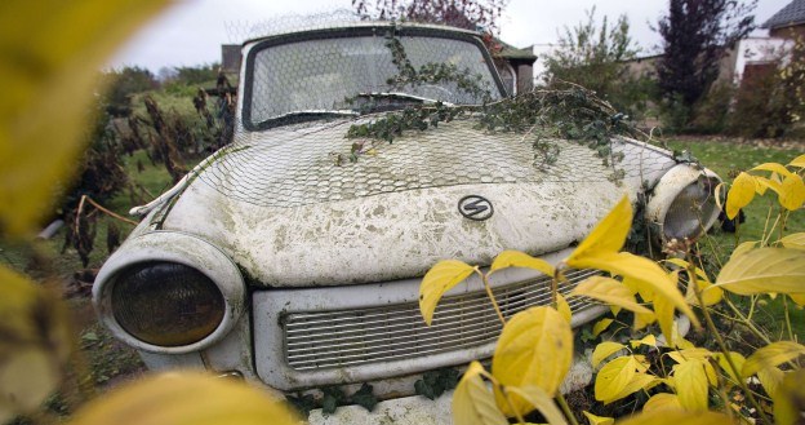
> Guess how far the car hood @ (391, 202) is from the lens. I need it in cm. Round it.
Around 109 centimeters
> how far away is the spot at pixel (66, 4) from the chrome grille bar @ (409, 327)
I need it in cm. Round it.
Around 85 centimeters
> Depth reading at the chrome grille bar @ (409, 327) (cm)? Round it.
Around 105 centimeters
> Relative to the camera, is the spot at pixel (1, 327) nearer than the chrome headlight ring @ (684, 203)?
Yes
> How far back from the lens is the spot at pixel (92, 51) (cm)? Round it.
Around 30 centimeters
